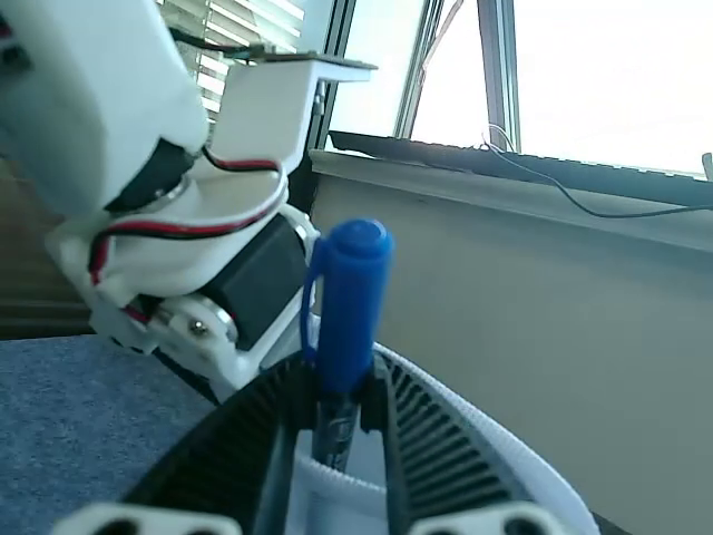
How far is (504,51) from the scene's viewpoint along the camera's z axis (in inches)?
28.28

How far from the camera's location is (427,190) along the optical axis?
1.915 feet

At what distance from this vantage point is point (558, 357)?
0.479 meters

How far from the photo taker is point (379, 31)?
0.746 meters

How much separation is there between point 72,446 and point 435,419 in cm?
36.6

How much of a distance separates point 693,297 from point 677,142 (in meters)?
0.280

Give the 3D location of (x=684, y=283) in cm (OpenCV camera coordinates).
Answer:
(25.5, 1.3, 41.0)

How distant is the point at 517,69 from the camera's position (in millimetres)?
728

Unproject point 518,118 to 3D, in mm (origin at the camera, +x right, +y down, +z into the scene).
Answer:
(218, -220, 741)

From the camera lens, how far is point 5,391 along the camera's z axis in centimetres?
41.3

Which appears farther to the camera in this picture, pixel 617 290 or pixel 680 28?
pixel 680 28

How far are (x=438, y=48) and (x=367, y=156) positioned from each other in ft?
0.892

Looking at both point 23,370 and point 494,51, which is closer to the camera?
point 23,370

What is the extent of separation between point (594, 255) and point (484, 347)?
0.146 meters

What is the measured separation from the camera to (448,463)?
89mm

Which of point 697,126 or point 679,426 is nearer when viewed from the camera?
point 679,426

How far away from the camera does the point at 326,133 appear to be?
0.741m
